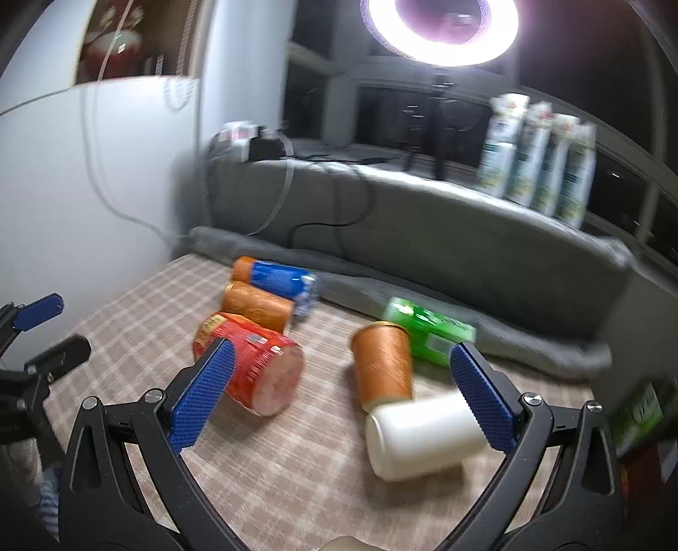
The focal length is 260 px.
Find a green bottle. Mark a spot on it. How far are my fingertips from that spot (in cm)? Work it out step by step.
Where the fingertips would meet: at (342, 339), depth ≈ 12.9 cm
Green bottle: at (428, 334), depth ≈ 29.0 cm
Ahead = object depth - fingertip depth = 29.0 - 12.9 = 16.1 cm
Right of the fingertips ≈ 10.3 cm
Down from the fingertips ≈ 4.2 cm
Total distance = sqrt(ahead^2 + right^2 + down^2) = sqrt(16.1^2 + 10.3^2 + 4.2^2) = 19.6 cm
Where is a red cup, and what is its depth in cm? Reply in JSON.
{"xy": [250, 364], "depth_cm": 19.5}
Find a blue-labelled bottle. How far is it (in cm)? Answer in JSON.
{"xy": [276, 278], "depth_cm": 35.4}
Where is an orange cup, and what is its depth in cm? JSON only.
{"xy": [381, 360], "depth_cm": 24.1}
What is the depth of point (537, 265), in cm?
29.6
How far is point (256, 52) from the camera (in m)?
0.498
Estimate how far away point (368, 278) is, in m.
0.397
